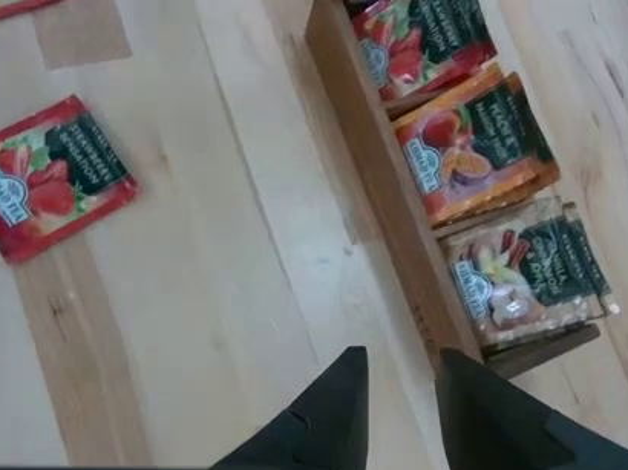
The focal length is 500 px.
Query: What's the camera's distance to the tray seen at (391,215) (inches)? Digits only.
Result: 11
